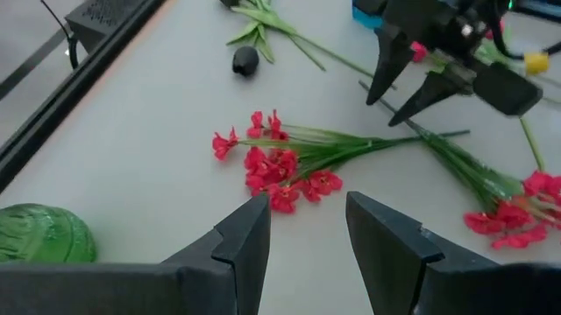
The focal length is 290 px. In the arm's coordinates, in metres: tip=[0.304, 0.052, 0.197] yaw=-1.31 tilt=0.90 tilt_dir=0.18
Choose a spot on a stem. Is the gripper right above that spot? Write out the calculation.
Stem: pixel (538, 158)
Going straight down, the gripper lands at: (273, 284)
Offset right in the picture ≈ 0.356 m
Offset up in the picture ≈ 0.160 m
Picture right, in the arm's axes = (cos(yaw), sin(yaw)) = (cos(-1.31), sin(-1.31)) = (0.258, -0.966)
Picture up, in the arm's axes = (-sin(yaw), cos(yaw)) = (0.966, 0.258)
Move = offset right × picture right + offset up × picture up = 0.356 × (0.258, -0.966) + 0.160 × (0.966, 0.258) = (0.246, -0.303) m
New position = tip + move = (0.304, 0.052) + (0.246, -0.303) = (0.550, -0.251) m
Length of the move = √(0.246² + (-0.303)²) = 0.390 m
Lined up (within 0.02 m)? 0.390 ≥ 0.02, so no
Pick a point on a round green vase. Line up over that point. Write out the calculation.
Round green vase: pixel (46, 235)
Going straight down, the gripper lands at: (273, 284)
Offset right in the picture ≈ -0.178 m
Offset up in the picture ≈ 0.021 m
Picture right, in the arm's axes = (cos(yaw), sin(yaw)) = (cos(-1.31), sin(-1.31)) = (0.258, -0.966)
Picture up, in the arm's axes = (-sin(yaw), cos(yaw)) = (0.966, 0.258)
Move = offset right × picture right + offset up × picture up = -0.178 × (0.258, -0.966) + 0.021 × (0.966, 0.258) = (-0.026, 0.177) m
New position = tip + move = (0.304, 0.052) + (-0.026, 0.177) = (0.278, 0.229) m
Length of the move = √((-0.026)² + 0.177²) = 0.179 m
Lined up before moving (within 0.02 m)? 0.179 ≥ 0.02, so no
